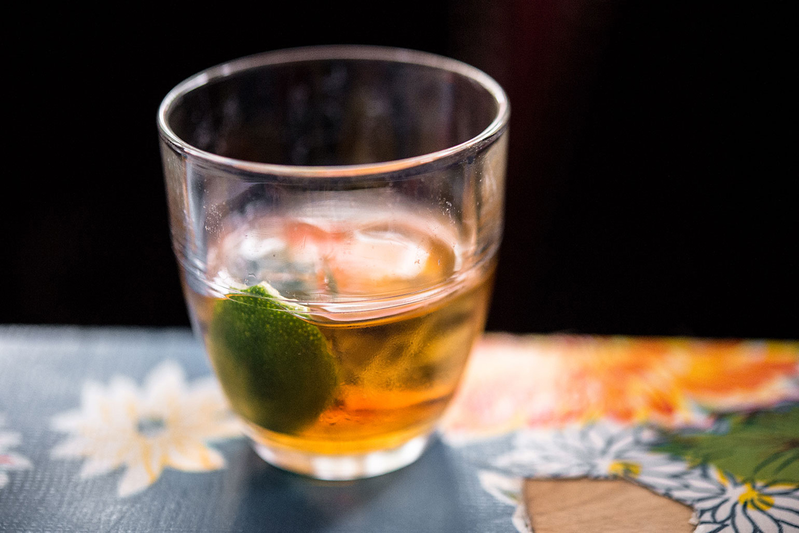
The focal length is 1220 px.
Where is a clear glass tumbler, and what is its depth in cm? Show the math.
Location: (337, 241)
Endpoints: (334, 46), (340, 478)
Size in pixels = √((340 − 334)² + (478 − 46)²) = 432 px
Physical size ≈ 9.8 cm
Distance = focal length × physical size / size in pixels = 1220 × 9.8 / 432 = 27.7 cm
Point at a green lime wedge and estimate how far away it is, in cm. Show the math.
Location: (271, 360)
Endpoints: (228, 295), (312, 421)
Size in pixels = √((312 − 228)² + (421 − 295)²) = 151 px
Physical size ≈ 3.3 cm
Distance = focal length × physical size / size in pixels = 1220 × 3.3 / 151 = 26.7 cm
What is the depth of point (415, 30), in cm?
35.3
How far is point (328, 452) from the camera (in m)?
0.285
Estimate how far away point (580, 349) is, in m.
0.355
